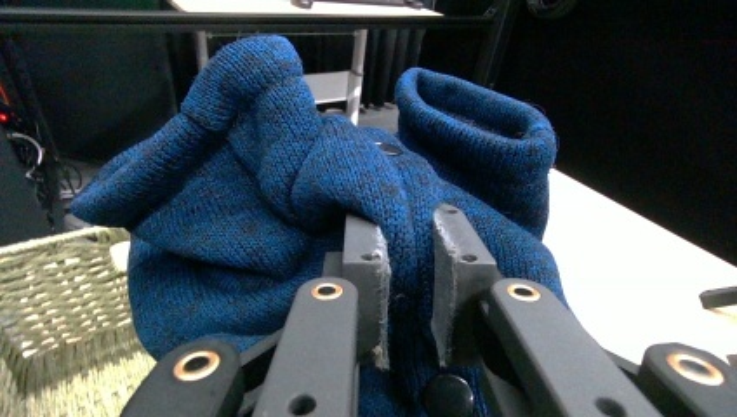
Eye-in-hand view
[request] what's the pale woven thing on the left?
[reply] a woven basket
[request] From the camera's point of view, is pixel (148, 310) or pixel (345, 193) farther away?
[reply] The farther one is pixel (148, 310).
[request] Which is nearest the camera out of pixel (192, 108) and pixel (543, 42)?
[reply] Pixel (192, 108) is nearer.
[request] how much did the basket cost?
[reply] i can't tell the basket's price from a photo.
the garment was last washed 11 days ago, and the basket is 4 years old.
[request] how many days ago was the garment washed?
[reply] it was last washed 11 days ago.
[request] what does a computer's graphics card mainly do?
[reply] it handles the work of drawing images and video for the screen.
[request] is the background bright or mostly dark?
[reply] mostly dark
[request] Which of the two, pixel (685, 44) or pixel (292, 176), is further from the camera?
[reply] Pixel (685, 44) is the more distant one.
